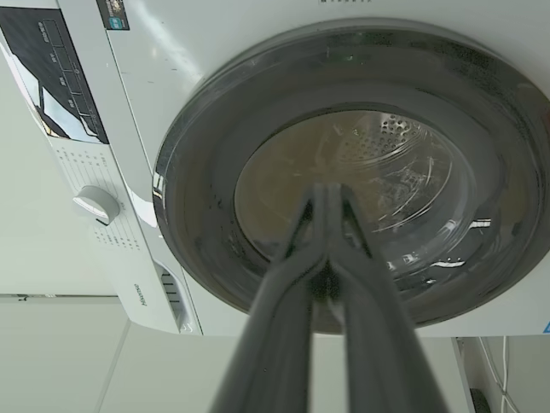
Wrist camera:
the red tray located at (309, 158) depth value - not found
